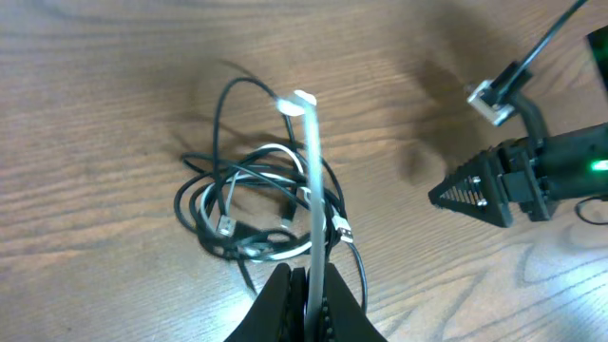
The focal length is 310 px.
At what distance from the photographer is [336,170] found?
354mm

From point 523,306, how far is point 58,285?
0.516 metres

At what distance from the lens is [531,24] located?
1.559ft

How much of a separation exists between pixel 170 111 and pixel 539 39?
0.545m

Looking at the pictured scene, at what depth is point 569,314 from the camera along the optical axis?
0.405 metres

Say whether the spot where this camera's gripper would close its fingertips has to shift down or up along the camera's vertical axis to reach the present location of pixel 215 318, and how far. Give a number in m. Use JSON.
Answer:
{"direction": "down", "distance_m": 0.109}

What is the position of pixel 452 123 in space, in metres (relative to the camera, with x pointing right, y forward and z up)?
(0.193, 0.406, 0.063)

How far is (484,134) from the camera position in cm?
41.7

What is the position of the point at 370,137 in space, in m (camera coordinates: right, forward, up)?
(0.077, 0.372, 0.041)

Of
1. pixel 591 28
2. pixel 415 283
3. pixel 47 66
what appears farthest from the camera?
pixel 591 28

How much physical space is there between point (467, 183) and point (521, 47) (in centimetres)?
31.9

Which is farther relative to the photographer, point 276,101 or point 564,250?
point 564,250

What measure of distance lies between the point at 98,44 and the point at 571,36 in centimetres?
67.2

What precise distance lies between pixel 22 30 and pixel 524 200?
1.586 ft

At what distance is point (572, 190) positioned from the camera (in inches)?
9.77

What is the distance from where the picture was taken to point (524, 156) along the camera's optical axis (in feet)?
0.812

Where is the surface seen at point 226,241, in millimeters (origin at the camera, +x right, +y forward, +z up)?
(-80, 312, -71)

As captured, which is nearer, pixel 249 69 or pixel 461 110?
pixel 249 69

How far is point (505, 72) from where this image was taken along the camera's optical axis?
27.5 centimetres

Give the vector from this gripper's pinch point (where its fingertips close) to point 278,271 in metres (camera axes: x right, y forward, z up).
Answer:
(-0.007, -0.010, 0.006)

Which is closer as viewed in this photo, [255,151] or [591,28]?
[255,151]

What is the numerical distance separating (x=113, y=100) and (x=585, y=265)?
0.627 meters

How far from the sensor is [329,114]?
1.190ft

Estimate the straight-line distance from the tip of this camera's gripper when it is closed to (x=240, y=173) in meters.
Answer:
0.241

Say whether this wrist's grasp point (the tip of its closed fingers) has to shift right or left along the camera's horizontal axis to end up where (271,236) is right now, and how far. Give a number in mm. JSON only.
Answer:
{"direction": "left", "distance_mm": 36}

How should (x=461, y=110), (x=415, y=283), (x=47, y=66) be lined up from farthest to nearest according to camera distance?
(x=461, y=110) → (x=415, y=283) → (x=47, y=66)

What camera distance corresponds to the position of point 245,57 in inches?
13.70
